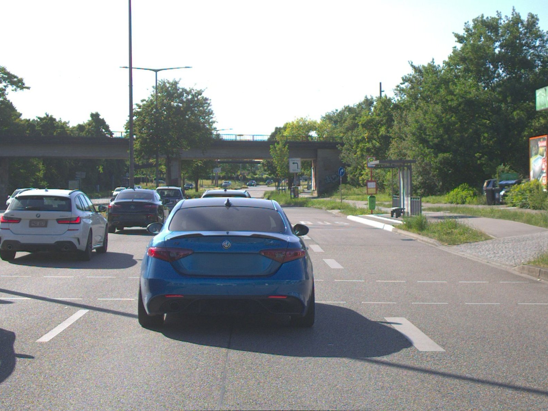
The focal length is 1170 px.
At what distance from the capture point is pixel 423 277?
21105 millimetres

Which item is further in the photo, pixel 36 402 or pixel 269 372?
pixel 269 372

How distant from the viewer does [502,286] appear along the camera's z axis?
1933 cm

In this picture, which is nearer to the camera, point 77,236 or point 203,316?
point 203,316

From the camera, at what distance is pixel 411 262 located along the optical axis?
83.3ft

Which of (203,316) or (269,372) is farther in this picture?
(203,316)

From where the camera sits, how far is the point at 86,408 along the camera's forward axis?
26.9 feet

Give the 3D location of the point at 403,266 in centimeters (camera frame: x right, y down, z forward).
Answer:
(263, 124, 2389)

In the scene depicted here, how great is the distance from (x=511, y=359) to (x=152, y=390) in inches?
143

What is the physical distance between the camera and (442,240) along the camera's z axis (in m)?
33.6

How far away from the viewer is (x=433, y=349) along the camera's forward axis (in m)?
11.4

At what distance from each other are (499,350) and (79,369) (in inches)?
161

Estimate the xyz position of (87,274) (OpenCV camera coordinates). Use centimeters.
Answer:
(-323, 119, 2023)

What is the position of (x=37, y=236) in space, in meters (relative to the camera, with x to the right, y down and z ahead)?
(-4.53, 0.59, 22.48)

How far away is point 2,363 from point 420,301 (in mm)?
7714

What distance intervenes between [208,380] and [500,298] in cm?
865

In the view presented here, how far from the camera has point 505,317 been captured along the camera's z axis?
14.4 m

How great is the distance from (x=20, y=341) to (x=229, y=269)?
7.33 ft

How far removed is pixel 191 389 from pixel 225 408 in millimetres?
756

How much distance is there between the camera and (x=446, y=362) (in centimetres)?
1055

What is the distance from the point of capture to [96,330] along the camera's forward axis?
12657mm

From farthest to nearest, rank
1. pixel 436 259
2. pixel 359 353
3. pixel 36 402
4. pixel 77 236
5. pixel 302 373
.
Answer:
pixel 436 259
pixel 77 236
pixel 359 353
pixel 302 373
pixel 36 402

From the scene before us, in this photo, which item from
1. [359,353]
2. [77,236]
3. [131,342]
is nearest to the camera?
[359,353]
